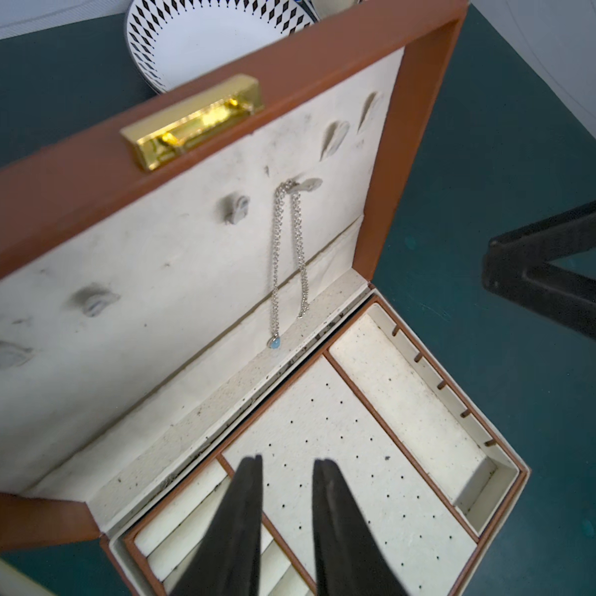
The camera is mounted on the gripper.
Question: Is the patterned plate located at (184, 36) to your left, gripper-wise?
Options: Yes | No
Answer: Yes

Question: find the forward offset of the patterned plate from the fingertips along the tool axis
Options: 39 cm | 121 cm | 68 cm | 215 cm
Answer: 39 cm

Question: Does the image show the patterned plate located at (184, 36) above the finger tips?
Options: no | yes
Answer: yes

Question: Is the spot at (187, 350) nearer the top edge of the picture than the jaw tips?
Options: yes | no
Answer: yes

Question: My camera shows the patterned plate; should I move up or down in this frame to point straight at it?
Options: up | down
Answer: up

